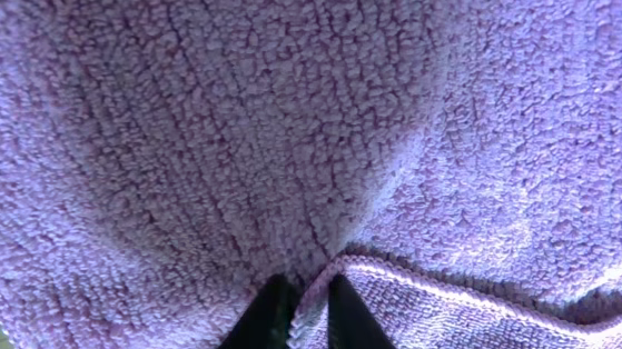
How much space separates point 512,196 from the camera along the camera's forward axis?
92mm

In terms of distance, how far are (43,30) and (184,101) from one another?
27mm

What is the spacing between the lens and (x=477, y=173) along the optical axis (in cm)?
8.7

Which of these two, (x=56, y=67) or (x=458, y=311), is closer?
(x=56, y=67)

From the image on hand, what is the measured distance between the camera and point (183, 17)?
66mm

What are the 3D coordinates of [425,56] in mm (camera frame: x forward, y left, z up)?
(74, -24, 25)

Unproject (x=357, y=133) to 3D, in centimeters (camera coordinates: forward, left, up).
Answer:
(7.9, -1.0, 0.9)

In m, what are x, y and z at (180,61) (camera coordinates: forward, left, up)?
(0.069, 0.025, 0.022)

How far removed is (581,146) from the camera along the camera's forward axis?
90mm

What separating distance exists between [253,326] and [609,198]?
98 mm

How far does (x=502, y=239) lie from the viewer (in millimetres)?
96

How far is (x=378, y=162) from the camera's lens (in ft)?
0.267

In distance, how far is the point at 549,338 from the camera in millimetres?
111

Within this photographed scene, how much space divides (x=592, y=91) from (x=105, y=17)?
0.106 m

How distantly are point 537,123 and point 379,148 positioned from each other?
0.039 meters

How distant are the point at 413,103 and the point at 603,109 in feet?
0.163

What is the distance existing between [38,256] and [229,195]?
0.148 ft

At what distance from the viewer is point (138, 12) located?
0.212 feet

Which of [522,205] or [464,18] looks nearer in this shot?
[464,18]

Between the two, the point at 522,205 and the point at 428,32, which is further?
the point at 522,205

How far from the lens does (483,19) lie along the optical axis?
7.4 cm
